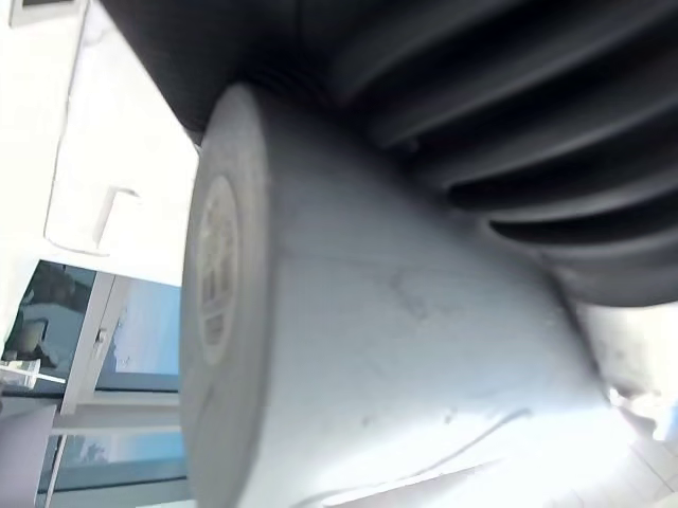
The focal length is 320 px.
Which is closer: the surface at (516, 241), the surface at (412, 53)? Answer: the surface at (412, 53)
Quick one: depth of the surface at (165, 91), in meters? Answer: 0.071 m
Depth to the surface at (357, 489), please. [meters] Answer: 0.061 m
